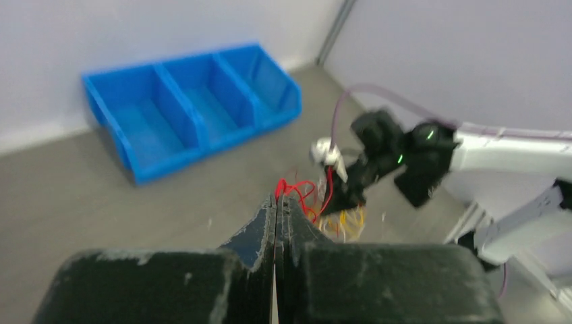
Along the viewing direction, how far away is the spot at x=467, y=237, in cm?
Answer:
64.3 centimeters, roughly.
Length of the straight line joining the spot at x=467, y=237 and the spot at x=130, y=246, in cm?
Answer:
I'd say 70.1 centimeters.
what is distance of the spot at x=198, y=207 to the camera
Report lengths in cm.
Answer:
It's about 62.3 centimeters away.
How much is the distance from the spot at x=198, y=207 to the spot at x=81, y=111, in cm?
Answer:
34.0 centimeters or so.
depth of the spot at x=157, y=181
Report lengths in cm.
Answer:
It's 62.7 centimeters away.
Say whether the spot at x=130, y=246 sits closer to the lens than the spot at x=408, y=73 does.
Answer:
Yes.
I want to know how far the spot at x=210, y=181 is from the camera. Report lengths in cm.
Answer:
66.7 centimeters or so.
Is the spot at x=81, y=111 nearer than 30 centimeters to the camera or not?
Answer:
No.
